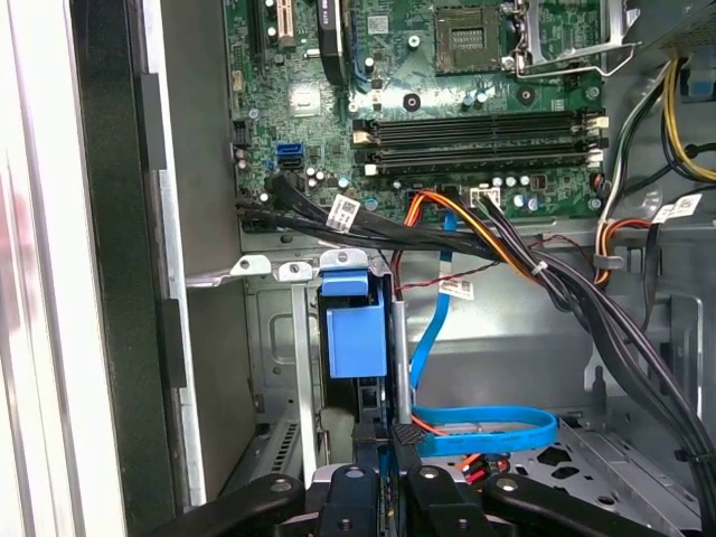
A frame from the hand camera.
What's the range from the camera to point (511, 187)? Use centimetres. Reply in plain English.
Relative to the camera, point (511, 187) sits at a depth of 29.3 centimetres.
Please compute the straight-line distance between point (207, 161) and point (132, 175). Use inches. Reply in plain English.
The actual distance between point (207, 161) and point (132, 175) is close to 4.0 inches.
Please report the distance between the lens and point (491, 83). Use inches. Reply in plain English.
From where the picture was taken, point (491, 83) is about 11.5 inches away.
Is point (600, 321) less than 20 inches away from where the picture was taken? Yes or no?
Yes
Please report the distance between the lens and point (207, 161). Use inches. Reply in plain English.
From where the picture was taken, point (207, 161) is about 9.5 inches away.
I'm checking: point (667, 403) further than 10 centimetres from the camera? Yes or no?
Yes
